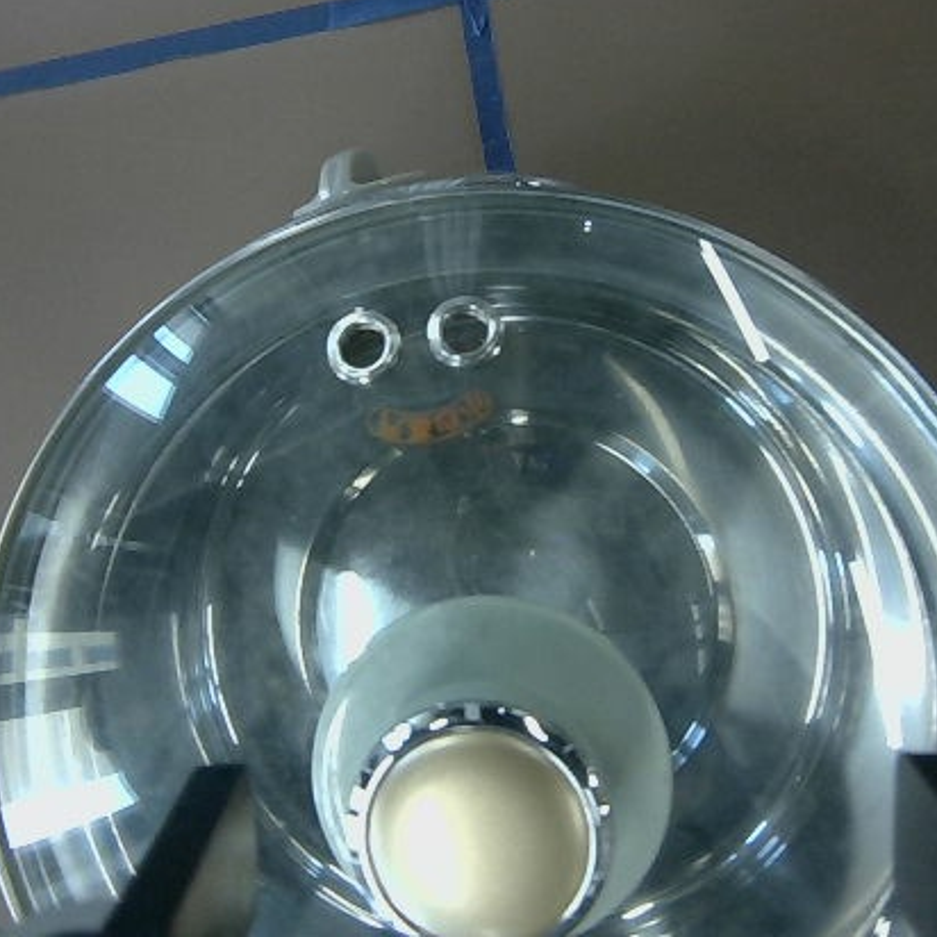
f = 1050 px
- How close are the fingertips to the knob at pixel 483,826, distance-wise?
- Looks like 2.1 cm.
